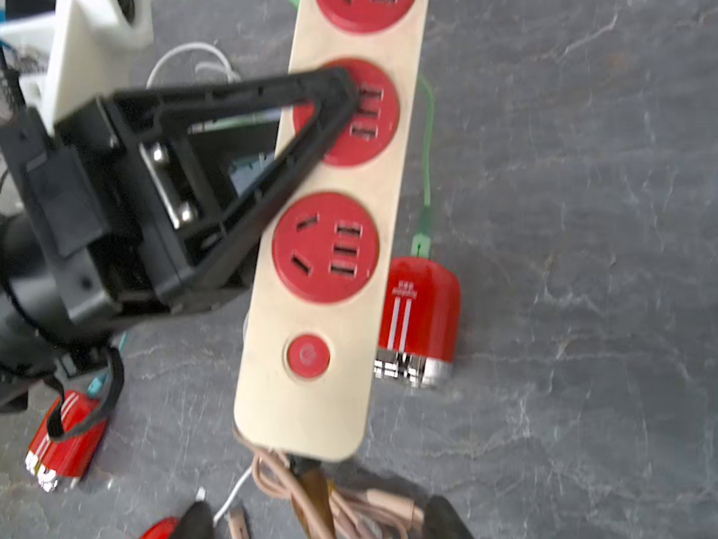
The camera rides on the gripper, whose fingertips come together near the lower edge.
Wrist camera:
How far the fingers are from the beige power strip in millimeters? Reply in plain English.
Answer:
From the end effector fingertips to the beige power strip it is 48 mm.
